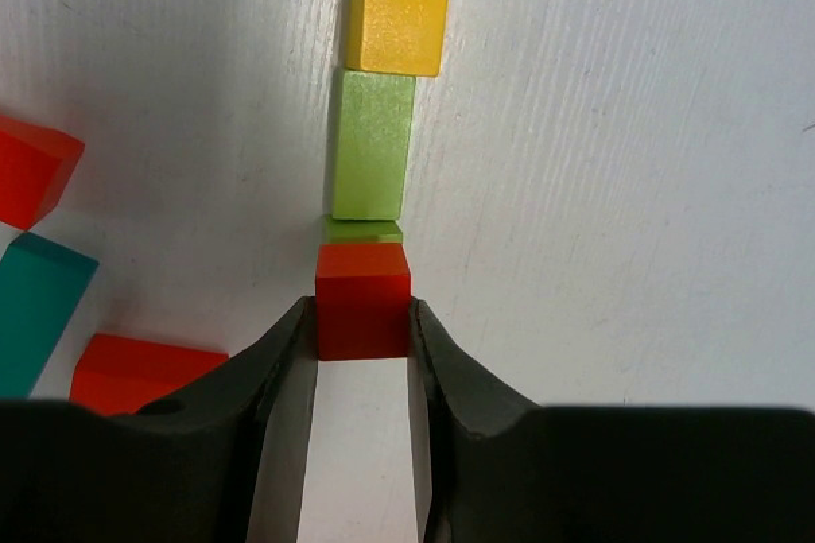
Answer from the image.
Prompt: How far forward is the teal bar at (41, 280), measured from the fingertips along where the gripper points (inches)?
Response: 0.7 in.

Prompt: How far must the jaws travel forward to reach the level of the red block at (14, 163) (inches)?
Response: 1.2 in.

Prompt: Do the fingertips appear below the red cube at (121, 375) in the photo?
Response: No.

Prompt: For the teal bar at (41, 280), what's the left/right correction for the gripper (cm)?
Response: 10.8 cm left.

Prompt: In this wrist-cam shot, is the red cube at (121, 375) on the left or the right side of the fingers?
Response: Left.

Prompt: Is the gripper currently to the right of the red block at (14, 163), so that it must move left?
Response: Yes.

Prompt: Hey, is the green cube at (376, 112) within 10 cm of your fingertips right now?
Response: Yes.

